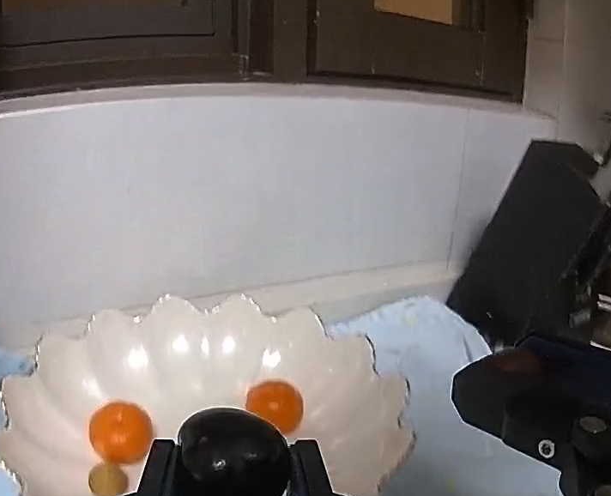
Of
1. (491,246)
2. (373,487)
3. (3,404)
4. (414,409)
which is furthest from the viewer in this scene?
(491,246)

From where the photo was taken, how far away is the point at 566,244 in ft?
1.500

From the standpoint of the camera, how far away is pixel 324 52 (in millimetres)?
531

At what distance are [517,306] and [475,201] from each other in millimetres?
158

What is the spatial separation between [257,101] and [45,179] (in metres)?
0.189

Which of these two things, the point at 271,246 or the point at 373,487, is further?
the point at 271,246

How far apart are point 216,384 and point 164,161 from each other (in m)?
0.192

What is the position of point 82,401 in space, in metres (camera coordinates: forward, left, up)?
(0.372, 0.173, -0.118)

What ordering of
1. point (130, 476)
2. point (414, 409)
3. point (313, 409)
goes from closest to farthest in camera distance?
point (130, 476) < point (313, 409) < point (414, 409)

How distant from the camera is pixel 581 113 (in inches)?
25.86

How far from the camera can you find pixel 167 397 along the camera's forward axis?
0.410 meters

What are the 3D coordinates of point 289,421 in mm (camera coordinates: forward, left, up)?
(378, 10, -129)

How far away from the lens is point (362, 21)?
0.540 meters

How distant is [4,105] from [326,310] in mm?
365

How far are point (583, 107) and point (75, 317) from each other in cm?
68.7

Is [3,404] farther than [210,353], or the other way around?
[210,353]

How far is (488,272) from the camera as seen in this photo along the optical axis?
55.1 cm

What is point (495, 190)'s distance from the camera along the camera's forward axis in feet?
2.089

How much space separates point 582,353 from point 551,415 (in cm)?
4.1

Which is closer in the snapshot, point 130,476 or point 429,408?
point 130,476

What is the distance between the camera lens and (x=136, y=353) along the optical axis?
0.421 m

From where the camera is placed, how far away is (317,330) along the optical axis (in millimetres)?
436

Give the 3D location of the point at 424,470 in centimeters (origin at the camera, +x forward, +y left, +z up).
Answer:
(36.6, -9.4, -16.4)
